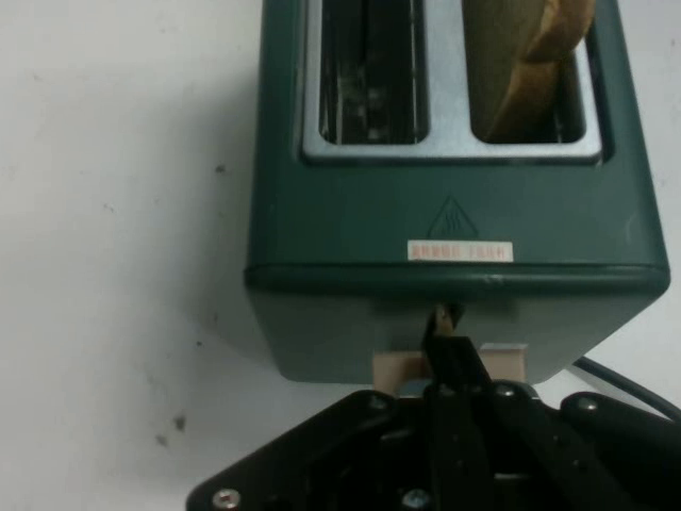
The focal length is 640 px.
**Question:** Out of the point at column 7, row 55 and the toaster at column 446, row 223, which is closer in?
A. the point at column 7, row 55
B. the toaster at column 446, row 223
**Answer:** B

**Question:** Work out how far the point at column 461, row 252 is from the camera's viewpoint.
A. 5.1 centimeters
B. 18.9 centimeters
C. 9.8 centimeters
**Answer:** B

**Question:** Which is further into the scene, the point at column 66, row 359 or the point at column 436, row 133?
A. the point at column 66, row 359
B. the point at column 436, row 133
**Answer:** A

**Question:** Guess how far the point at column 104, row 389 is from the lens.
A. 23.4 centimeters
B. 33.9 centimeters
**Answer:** B

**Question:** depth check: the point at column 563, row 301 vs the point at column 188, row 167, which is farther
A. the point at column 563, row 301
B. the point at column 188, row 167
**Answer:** B

